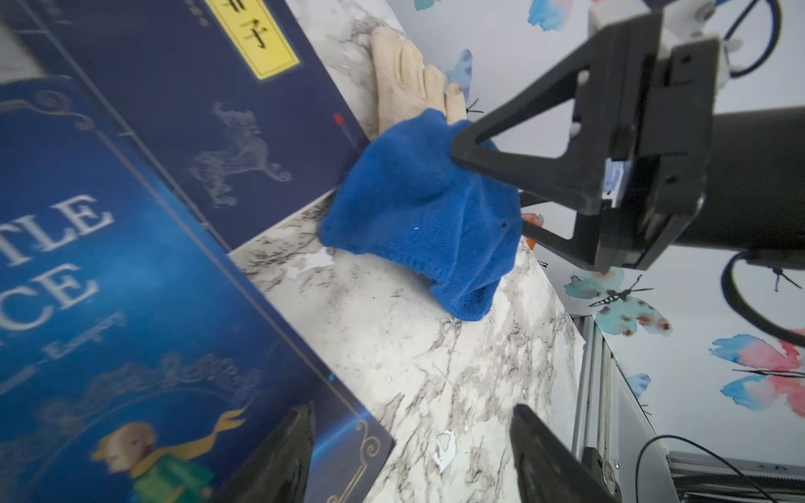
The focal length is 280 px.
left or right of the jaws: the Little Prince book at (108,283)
Left.

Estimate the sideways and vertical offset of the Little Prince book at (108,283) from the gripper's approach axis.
Left: 0.108 metres and up: 0.033 metres.

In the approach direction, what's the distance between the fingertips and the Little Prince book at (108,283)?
About 0.025 metres.

